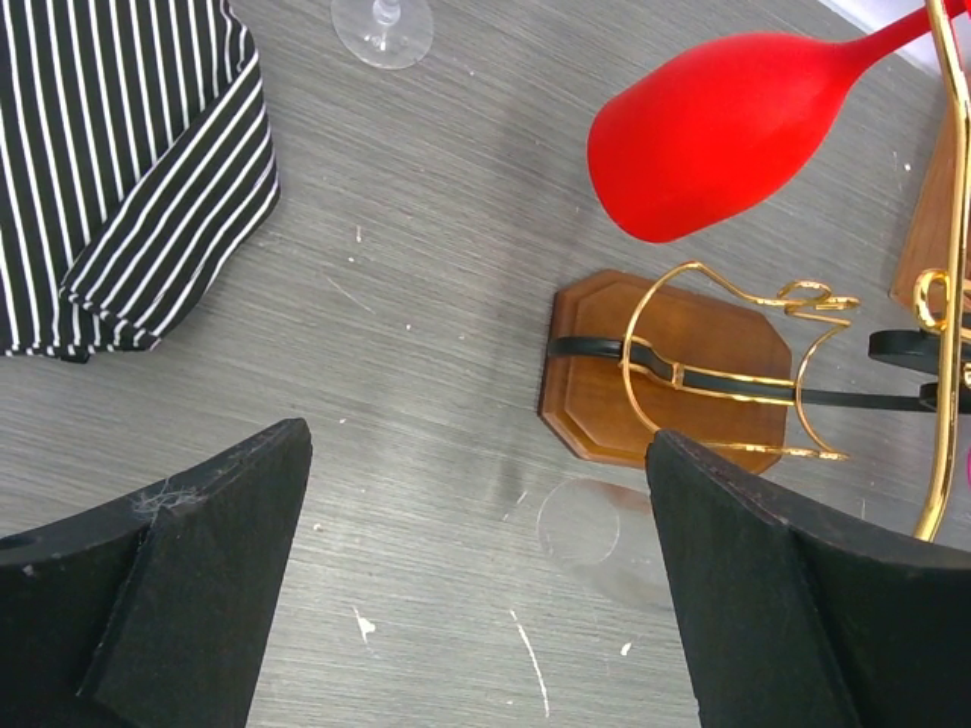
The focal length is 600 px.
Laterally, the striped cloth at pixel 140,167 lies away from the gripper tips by 187 millimeters left.
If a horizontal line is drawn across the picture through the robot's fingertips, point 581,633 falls below it.
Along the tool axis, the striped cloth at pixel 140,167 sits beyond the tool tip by 204 millimeters.
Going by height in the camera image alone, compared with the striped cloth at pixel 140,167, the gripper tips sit lower.
